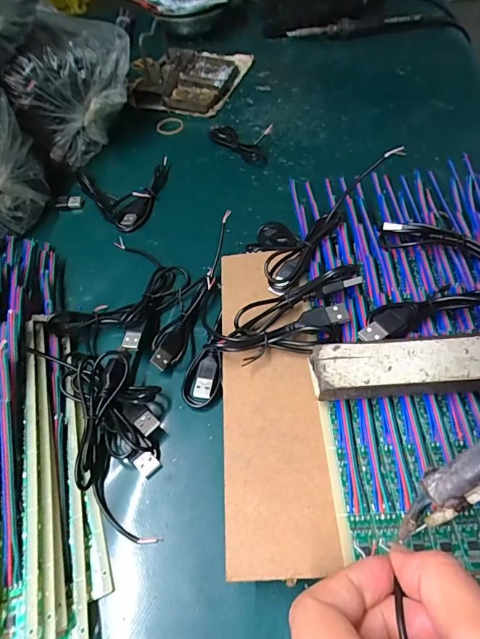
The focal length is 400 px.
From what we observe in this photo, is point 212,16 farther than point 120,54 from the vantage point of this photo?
Yes

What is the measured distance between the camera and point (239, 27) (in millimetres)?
630

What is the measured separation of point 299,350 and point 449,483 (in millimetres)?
106

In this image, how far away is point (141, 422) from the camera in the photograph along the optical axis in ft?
0.833

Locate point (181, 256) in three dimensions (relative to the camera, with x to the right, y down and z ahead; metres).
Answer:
(-0.052, -0.057, 0.361)

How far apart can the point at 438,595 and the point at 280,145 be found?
0.425 meters

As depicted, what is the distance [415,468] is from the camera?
203mm

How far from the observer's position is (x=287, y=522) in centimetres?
19.5

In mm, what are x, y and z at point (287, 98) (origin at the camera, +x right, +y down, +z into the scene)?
(60, -280, 509)

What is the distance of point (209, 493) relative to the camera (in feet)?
0.786

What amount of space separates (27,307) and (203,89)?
1.221 ft

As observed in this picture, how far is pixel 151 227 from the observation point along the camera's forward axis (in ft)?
1.271

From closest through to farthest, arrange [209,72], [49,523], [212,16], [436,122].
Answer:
[49,523]
[436,122]
[209,72]
[212,16]

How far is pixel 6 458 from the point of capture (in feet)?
0.749

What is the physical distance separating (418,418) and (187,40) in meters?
0.667

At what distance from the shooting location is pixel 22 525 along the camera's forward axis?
8.36 inches

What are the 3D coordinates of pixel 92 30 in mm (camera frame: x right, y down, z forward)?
(-156, -305, 426)

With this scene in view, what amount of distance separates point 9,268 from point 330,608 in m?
0.313

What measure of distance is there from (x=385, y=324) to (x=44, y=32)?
0.425 metres

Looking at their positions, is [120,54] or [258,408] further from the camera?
[120,54]

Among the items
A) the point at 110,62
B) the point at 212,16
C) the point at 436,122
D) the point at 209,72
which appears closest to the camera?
the point at 110,62

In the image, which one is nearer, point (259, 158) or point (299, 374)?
point (299, 374)

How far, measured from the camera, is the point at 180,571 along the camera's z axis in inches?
8.52
